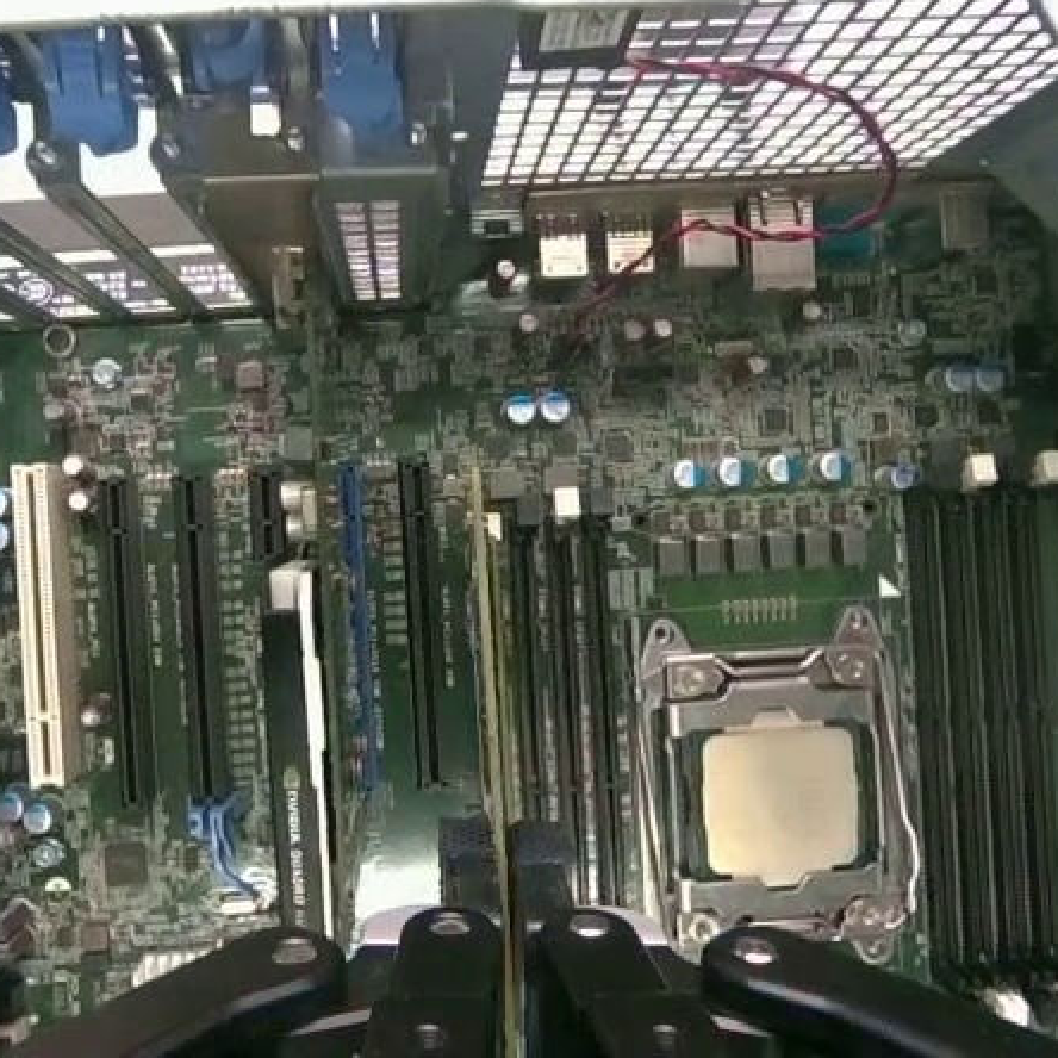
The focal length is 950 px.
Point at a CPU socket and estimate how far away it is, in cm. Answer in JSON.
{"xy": [773, 797], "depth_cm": 26.0}
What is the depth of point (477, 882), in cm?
13.2
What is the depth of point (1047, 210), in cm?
21.9
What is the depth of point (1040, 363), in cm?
27.2
